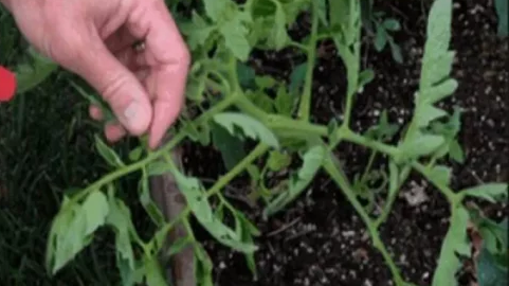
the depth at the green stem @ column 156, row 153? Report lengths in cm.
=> roughly 124.5 cm
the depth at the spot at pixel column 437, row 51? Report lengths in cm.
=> roughly 119.9 cm
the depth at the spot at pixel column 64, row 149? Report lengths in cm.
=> roughly 158.0 cm
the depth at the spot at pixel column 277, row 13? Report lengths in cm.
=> roughly 122.4 cm
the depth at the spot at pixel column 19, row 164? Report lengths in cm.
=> roughly 158.5 cm
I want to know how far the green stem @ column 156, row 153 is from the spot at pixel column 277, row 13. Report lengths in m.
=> roughly 0.121 m
